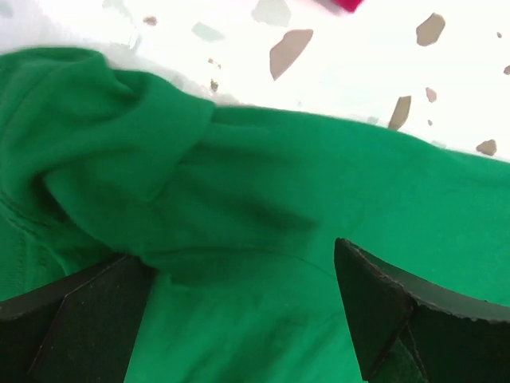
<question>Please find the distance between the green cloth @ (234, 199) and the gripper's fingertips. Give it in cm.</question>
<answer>2.2</answer>
